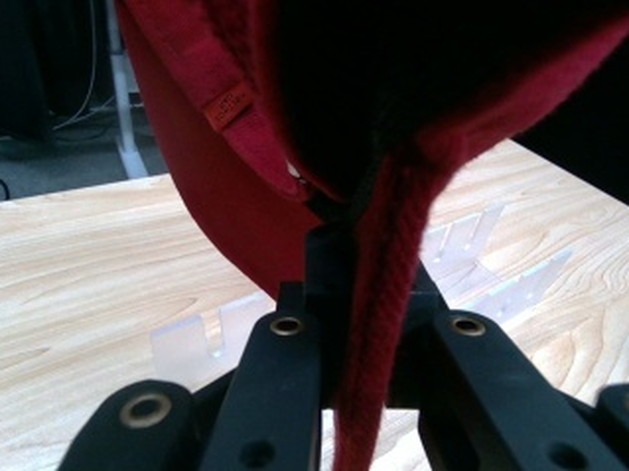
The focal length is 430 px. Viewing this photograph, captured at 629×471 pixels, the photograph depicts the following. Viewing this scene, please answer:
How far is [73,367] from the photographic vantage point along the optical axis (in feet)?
0.852

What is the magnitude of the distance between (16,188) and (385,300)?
1.661m

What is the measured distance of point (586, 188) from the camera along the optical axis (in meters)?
0.550

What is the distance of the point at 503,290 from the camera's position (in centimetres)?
28.2

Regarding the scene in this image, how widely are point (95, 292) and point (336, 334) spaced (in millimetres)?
280

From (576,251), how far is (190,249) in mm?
383

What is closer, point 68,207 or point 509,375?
point 509,375

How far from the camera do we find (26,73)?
122.4 cm

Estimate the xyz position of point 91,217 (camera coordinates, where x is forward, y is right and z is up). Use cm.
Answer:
(36.8, -19.5, 1.5)

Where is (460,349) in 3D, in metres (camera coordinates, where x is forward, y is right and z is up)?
(0.067, 0.023, -0.018)

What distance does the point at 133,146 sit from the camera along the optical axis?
1.576m

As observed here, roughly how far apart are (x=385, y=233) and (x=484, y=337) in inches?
1.04

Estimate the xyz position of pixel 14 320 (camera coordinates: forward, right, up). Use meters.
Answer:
(0.279, -0.200, -0.057)

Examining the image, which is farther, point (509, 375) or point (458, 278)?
point (458, 278)

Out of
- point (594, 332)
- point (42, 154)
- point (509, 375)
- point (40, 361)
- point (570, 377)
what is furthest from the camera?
point (42, 154)

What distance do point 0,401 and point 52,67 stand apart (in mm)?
1615

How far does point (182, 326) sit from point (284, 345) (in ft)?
0.537

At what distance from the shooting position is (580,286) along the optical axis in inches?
15.50

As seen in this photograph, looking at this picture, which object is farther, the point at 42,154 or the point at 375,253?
the point at 42,154

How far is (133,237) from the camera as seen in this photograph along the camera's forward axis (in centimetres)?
35.7

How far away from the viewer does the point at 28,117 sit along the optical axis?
1342mm

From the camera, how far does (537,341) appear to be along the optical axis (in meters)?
0.333

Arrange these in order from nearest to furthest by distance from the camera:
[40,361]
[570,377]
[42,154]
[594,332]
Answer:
1. [40,361]
2. [570,377]
3. [594,332]
4. [42,154]
